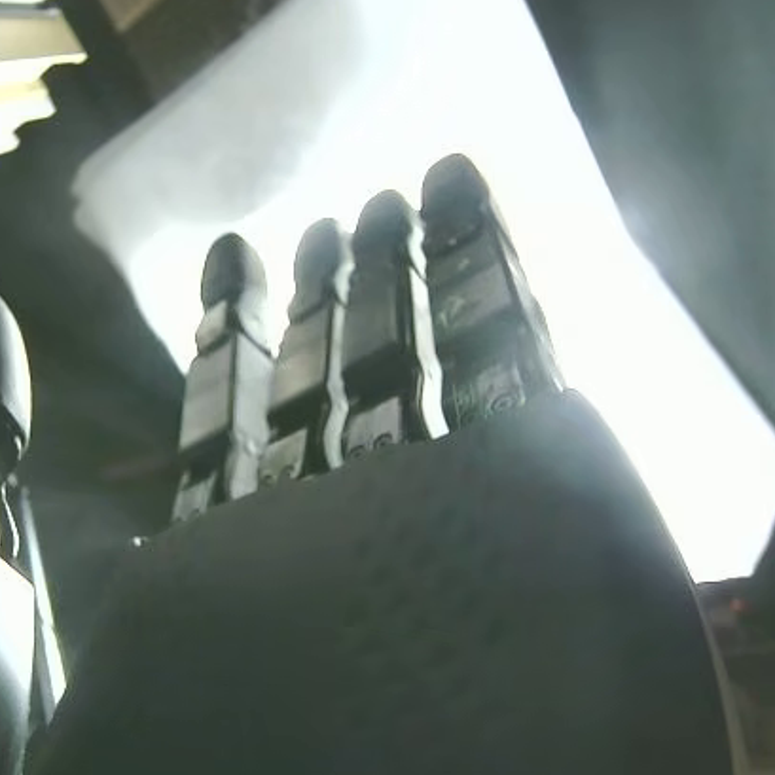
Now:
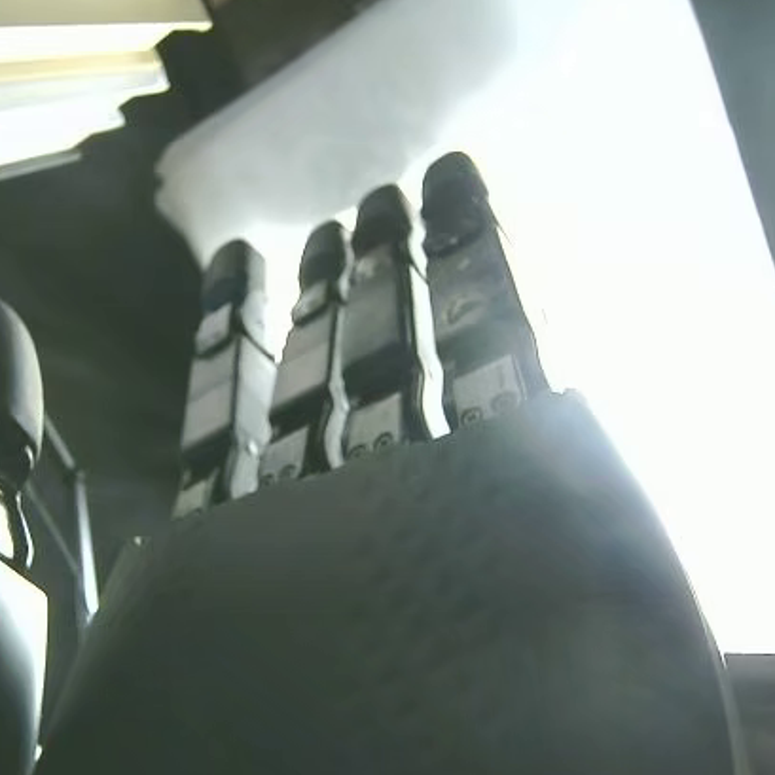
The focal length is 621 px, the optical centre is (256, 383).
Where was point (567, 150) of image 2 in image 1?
[440, 146]
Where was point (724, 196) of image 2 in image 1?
[578, 176]
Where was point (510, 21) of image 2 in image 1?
[376, 33]
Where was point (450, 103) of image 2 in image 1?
[333, 110]
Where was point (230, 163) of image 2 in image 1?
[140, 178]
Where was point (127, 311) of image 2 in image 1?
[55, 329]
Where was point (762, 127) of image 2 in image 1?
[602, 113]
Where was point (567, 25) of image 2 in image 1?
[425, 34]
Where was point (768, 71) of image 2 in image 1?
[600, 63]
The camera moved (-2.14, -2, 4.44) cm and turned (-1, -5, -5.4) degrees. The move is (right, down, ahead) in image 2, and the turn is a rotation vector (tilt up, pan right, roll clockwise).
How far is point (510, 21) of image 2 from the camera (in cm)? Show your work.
In image 1: (376, 33)
Lens distortion: small
With the camera's turn undone = (376, 33) rotated by (1, 5, 5.4) degrees = (469, 26)
Parallax in x = 469 - 510 = -41 px
Pixels from centre = 469 - 256 = 213 px
Depth = (focal length * move right - pixels from centre * move ahead) / parallax = (621 * (-2.14) - 213 * 4.44) / (-41) = (-1328.94 - 945.72) / (-41) = -2274.66 / (-41) = 55.5 cm
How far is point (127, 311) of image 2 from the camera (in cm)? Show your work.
In image 1: (55, 329)
Lens distortion: small
With the camera's turn undone = (55, 329) rotated by (1, 5, 5.4) degrees = (119, 304)
Parallax in x = 119 - 127 = -8 px, too small to triangulate
Depth ≈ 107.8 cm
